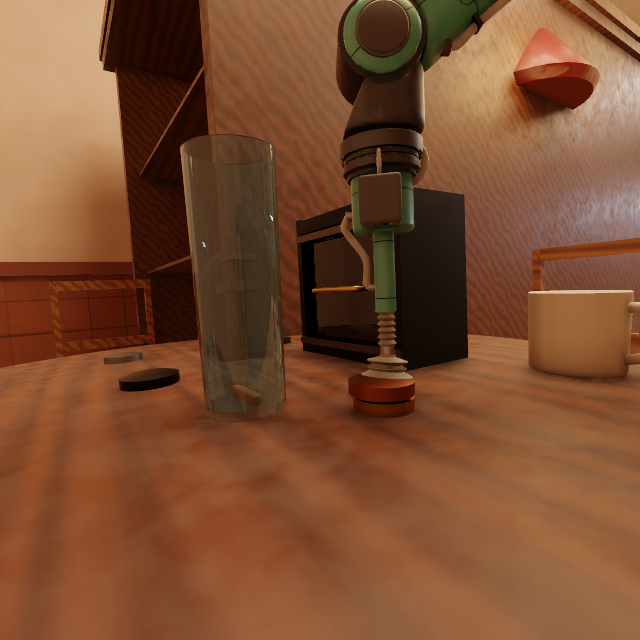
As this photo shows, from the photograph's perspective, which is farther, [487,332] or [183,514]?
[487,332]

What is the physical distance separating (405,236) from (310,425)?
25.7 centimetres

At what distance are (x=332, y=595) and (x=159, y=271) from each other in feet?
6.179

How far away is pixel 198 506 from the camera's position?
19.6 centimetres

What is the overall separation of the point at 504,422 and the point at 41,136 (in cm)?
271.7

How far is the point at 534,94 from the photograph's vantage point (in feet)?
5.014

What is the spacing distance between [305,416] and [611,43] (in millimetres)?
2553

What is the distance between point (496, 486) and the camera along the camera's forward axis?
203 millimetres

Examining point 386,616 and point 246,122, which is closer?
point 386,616

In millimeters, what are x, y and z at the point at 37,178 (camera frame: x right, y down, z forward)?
(-1552, -777, 2135)

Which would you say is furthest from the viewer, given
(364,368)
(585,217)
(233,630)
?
(585,217)

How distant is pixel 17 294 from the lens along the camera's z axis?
202.5 centimetres

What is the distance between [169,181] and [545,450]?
2148 millimetres

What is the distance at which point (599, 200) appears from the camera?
1.873 metres

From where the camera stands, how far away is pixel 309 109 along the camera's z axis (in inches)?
38.16

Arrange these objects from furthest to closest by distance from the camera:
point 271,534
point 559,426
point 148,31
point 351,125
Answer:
point 148,31 > point 351,125 > point 559,426 > point 271,534

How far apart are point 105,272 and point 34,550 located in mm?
2362

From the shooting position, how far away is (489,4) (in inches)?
12.07

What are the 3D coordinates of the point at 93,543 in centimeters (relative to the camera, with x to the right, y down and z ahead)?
(-10.0, 9.9, 17.2)

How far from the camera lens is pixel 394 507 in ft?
0.617

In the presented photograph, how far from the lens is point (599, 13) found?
1743 mm

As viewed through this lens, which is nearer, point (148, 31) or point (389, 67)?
point (389, 67)

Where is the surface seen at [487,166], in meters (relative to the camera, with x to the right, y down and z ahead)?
(0.594, -0.544, 1.377)
